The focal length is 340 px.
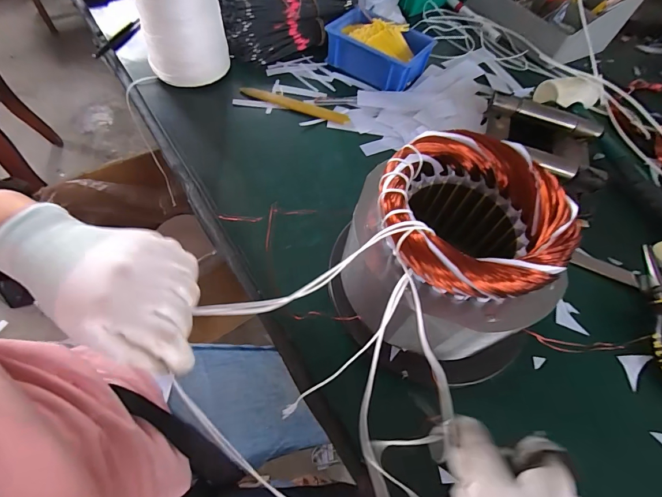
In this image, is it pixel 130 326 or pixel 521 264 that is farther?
pixel 130 326

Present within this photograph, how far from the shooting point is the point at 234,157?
0.44m

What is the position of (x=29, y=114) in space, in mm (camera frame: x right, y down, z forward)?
(-1170, -521, 1276)

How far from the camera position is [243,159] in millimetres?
436

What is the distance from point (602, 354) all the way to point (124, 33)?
2.533 ft

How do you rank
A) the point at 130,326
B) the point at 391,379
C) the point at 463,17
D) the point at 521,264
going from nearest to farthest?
1. the point at 521,264
2. the point at 130,326
3. the point at 391,379
4. the point at 463,17

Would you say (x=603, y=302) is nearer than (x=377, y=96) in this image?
Yes

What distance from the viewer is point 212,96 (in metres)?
0.49

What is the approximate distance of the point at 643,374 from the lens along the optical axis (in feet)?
1.09

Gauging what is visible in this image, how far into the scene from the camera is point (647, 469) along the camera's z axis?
0.972ft

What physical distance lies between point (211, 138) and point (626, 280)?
0.52 meters

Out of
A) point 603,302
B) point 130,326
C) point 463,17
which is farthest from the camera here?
point 463,17

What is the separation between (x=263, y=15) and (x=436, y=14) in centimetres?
36.6

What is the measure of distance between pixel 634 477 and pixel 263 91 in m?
0.59

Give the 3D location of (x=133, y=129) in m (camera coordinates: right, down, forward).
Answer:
(-0.913, -0.548, 1.534)

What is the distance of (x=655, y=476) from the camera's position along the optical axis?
29.4cm

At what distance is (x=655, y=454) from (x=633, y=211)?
10.68 inches

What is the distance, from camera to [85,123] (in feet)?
4.81

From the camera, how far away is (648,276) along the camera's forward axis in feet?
1.29

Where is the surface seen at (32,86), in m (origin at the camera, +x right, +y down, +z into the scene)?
(-1.440, -0.779, 1.581)

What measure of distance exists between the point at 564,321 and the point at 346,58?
0.46 metres

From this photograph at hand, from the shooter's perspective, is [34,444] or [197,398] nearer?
[34,444]

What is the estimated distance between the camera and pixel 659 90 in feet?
1.91
